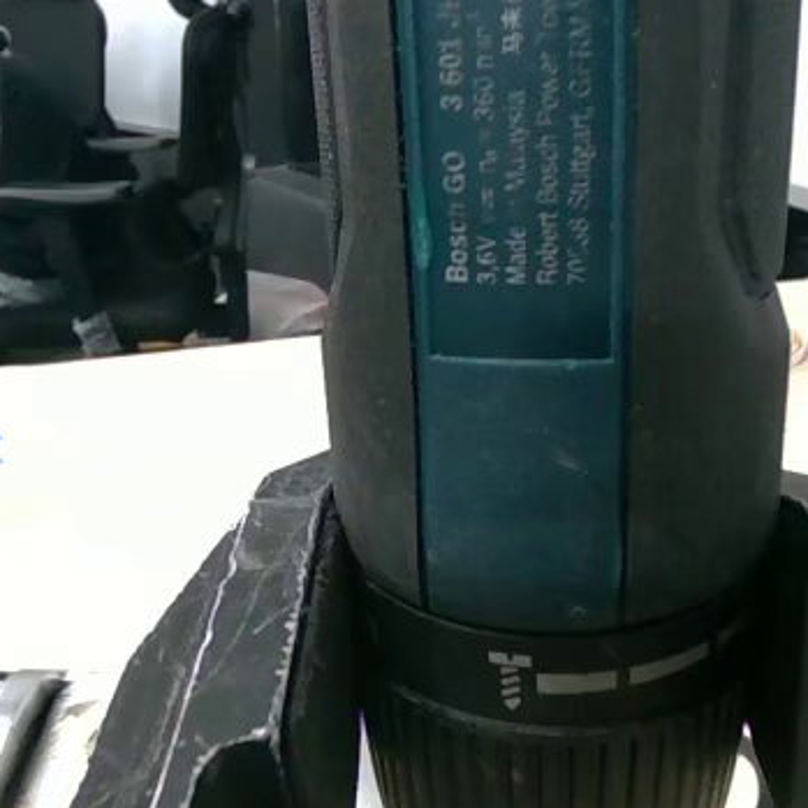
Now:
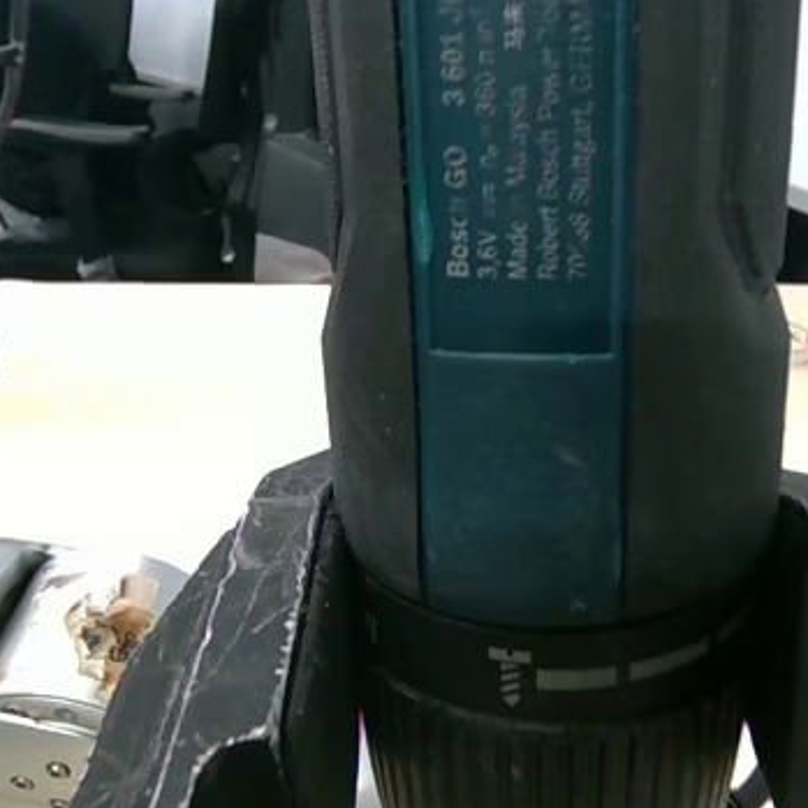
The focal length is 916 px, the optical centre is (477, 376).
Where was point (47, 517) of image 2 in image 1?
[64, 608]
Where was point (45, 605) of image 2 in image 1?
[65, 735]
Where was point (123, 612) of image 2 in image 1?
hidden
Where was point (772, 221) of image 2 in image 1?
on the gripper
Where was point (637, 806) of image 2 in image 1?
on the gripper
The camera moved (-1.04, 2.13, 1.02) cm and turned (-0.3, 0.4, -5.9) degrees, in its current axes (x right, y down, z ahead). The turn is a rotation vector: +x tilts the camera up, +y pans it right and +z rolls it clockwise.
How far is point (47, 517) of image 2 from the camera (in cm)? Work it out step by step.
Match in image 1: (64, 608)
Lens distortion: small
Corrected for the turn = (64, 608) rotated by (0.3, -0.4, 5.9) degrees = (35, 560)
Parallax in y = 560 - 517 = 43 px
Pixels from centre = 560 - 376 = 184 px
Depth = (focal length * move down - pixels from centre * move ahead) / parallax = (916 * 2.13 - 184 * 1.02) / 43 = (1951.08 - 187.68) / 43 = 1763.4 / 43 = 41.0 cm
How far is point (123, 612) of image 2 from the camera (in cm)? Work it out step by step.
Match in image 1: hidden, so can't triangulate
Depth by eye ~ 22.2 cm
